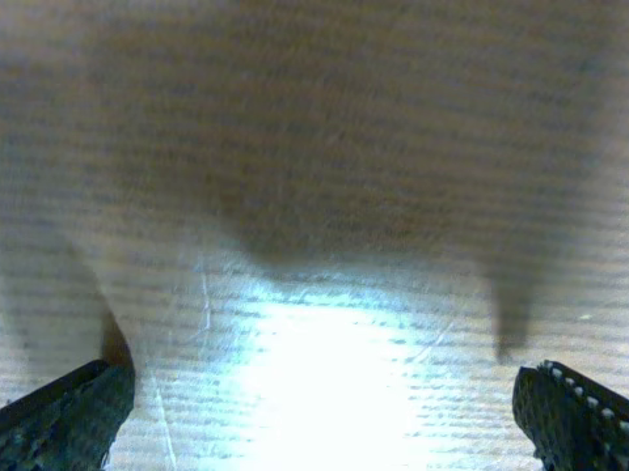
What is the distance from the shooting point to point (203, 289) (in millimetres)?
92

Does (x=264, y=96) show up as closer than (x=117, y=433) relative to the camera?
Yes

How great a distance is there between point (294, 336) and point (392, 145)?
0.156ft

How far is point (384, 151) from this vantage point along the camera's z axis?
84mm

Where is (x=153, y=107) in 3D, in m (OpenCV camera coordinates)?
(-0.029, -0.023, 0.079)

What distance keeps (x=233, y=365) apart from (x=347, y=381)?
1.09 inches

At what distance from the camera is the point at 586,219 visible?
0.092m

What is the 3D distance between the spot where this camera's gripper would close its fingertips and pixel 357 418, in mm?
20

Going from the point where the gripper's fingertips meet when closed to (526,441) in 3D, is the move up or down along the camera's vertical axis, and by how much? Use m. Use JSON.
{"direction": "down", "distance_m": 0.023}

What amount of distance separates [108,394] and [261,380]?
3.3 centimetres

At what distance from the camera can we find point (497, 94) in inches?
3.22

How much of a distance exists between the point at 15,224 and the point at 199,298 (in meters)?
0.038

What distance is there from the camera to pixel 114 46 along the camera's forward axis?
0.245 feet

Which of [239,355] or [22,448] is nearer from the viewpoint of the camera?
[22,448]

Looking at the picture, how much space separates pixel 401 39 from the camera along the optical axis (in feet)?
0.253

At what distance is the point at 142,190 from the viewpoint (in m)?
0.084

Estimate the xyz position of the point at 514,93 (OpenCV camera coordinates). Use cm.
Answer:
(3.9, -2.8, 8.2)

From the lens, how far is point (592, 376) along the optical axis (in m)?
0.108

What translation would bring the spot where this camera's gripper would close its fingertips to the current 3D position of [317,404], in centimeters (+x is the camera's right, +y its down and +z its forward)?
(-0.1, 0.8, 1.0)

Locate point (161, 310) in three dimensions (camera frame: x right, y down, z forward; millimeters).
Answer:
(-33, 16, 93)

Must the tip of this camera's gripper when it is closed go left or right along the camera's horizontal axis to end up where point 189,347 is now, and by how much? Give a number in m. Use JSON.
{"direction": "left", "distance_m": 0.030}

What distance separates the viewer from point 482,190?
88 mm

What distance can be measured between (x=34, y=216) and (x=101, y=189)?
0.048 feet
